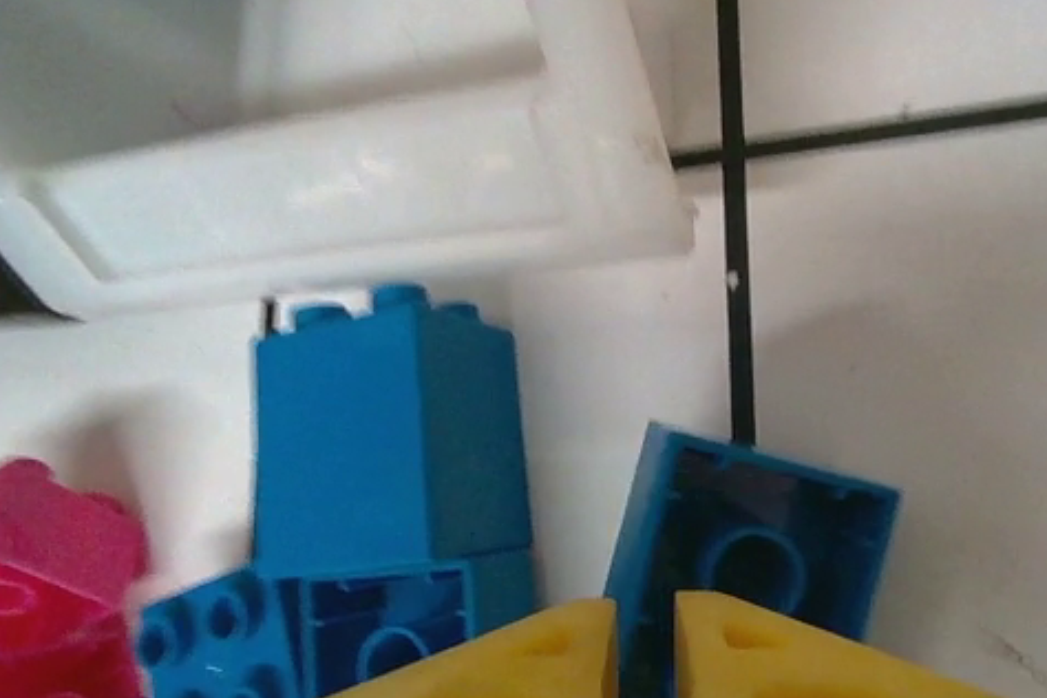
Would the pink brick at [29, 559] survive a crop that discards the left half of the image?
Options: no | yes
no
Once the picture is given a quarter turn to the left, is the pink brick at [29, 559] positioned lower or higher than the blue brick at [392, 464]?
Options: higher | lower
lower
